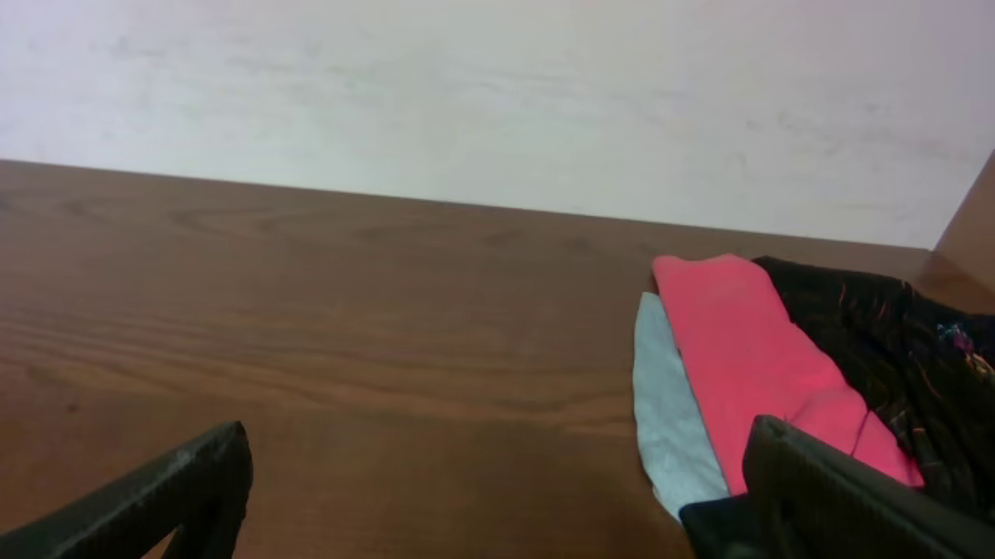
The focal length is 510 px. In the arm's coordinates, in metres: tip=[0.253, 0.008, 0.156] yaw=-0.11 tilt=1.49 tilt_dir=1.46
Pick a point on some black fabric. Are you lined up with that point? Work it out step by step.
Black fabric: pixel (720, 520)
Going straight down, the gripper lands: below the picture
Error right in the picture ≈ 0.128 m
Error up in the picture ≈ 0.101 m
Picture right, in the arm's axes = (cos(yaw), sin(yaw)) = (cos(-0.11), sin(-0.11)) = (0.994, -0.110)
Picture up, in the arm's axes = (-sin(yaw), cos(yaw)) = (0.110, 0.994)
Move = error right · picture right + error up · picture up = 0.128 · (0.994, -0.110) + 0.101 · (0.110, 0.994) = (0.138, 0.086) m
Goal = tip + move = (0.253, 0.008) + (0.138, 0.086) = (0.391, 0.094) m
Distance to move = √(0.138² + 0.086²) = 0.163 m
Lined up (within 0.02 m)? 0.163 ≥ 0.02, so no
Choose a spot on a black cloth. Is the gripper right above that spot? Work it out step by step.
Black cloth: pixel (910, 348)
Going straight down, the gripper lands: below the picture
Error right in the picture ≈ 0.320 m
Error up in the picture ≈ 0.238 m
Picture right, in the arm's axes = (cos(yaw), sin(yaw)) = (cos(-0.11), sin(-0.11)) = (0.994, -0.110)
Picture up, in the arm's axes = (-sin(yaw), cos(yaw)) = (0.110, 0.994)
Move = error right · picture right + error up · picture up = 0.320 · (0.994, -0.110) + 0.238 · (0.110, 0.994) = (0.344, 0.201) m
Goal = tip + move = (0.253, 0.008) + (0.344, 0.201) = (0.597, 0.209) m
Distance to move = √(0.344² + 0.201²) = 0.398 m
Lined up (within 0.02 m)? 0.398 ≥ 0.02, so no
